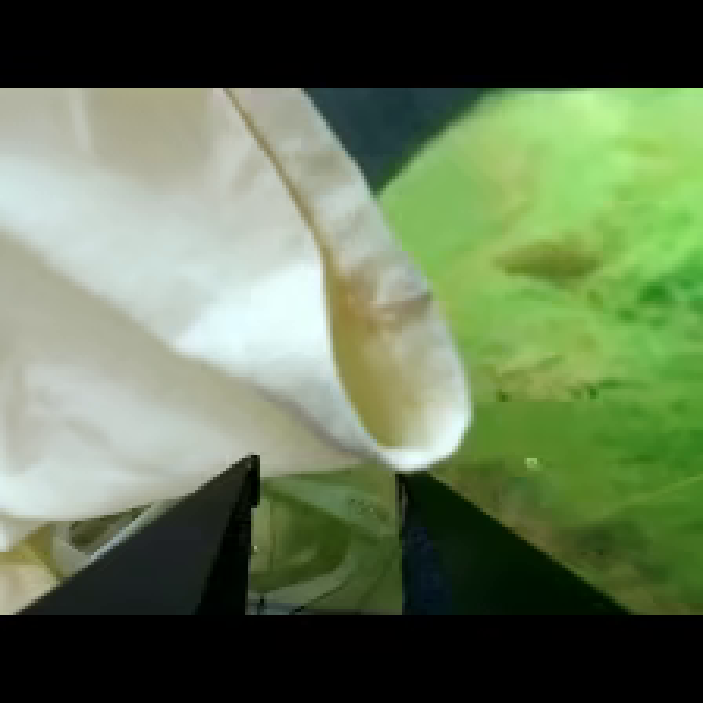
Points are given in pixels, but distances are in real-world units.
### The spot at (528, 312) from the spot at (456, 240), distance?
That's roughly 2.5 cm.

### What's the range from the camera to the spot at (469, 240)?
Around 17.6 cm.

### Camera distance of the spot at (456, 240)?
Roughly 17.8 cm.

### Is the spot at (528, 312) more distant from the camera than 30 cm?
No

